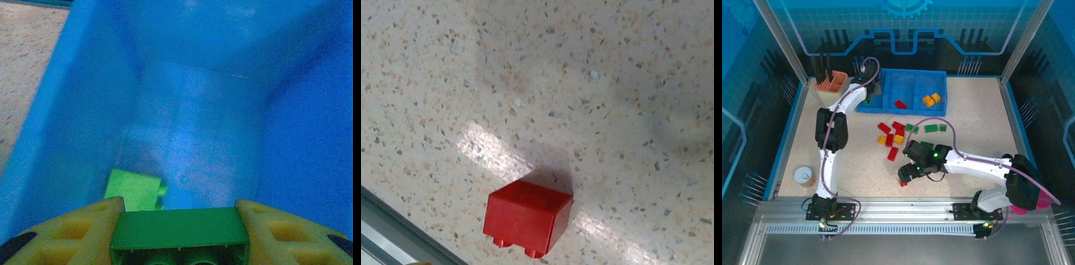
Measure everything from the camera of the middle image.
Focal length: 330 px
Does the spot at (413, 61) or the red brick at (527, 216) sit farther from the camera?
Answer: The spot at (413, 61)
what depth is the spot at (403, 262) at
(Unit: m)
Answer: 0.207 meters
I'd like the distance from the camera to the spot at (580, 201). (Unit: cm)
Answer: 16.3 centimeters
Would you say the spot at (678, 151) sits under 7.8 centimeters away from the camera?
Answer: No
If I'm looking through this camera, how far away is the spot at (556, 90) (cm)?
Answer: 16.3 centimeters
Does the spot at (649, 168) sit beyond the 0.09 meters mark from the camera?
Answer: Yes
